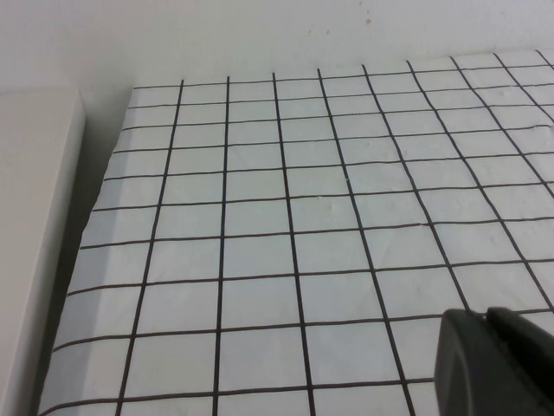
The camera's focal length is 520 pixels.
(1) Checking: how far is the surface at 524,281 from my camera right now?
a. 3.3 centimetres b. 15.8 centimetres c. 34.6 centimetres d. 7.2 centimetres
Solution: c
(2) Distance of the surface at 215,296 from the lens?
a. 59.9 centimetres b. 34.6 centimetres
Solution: b
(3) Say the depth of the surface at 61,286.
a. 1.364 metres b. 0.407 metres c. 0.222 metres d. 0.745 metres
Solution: b
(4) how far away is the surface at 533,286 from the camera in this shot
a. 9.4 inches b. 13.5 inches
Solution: b
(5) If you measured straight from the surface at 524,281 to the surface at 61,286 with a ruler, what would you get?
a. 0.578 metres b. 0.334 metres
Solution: b
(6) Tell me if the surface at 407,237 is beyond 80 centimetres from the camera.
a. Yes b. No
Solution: b
